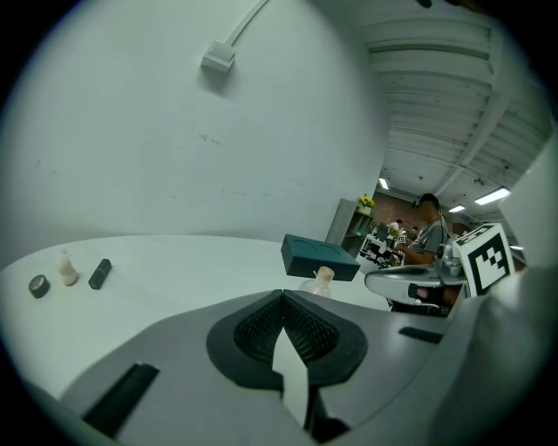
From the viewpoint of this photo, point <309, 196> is 71.8 centimeters away.
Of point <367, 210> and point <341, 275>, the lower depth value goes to point <341, 275>.
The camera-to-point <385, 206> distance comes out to 399.5 centimeters.
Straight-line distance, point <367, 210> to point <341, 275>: 108.1 centimeters.
